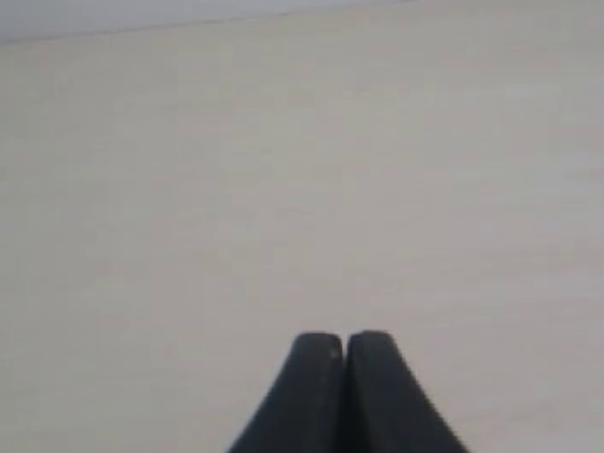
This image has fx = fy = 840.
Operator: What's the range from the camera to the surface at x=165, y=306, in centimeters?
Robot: About 40.0 centimeters.
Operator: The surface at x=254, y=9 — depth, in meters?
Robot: About 0.655 meters.
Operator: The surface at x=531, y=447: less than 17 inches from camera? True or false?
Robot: True.
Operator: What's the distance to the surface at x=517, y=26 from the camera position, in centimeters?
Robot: About 60.3 centimeters.
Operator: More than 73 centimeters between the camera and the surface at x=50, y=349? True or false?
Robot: False.
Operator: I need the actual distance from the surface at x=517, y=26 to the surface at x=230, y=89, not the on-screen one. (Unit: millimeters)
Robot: About 217 millimeters.
